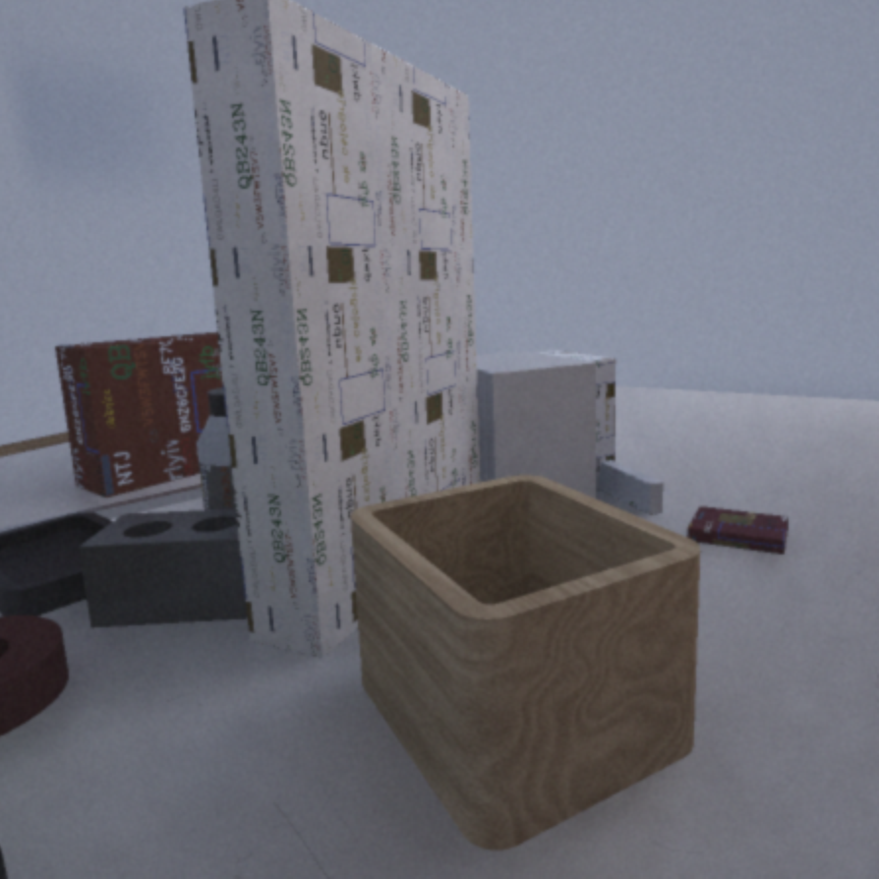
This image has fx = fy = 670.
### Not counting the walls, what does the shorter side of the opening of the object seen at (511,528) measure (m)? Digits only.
0.073

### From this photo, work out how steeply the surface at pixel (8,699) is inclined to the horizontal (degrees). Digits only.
90

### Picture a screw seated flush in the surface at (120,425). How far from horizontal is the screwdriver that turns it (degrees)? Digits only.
0

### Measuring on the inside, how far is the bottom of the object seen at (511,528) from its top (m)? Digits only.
0.063

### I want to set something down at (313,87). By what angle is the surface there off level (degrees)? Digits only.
90

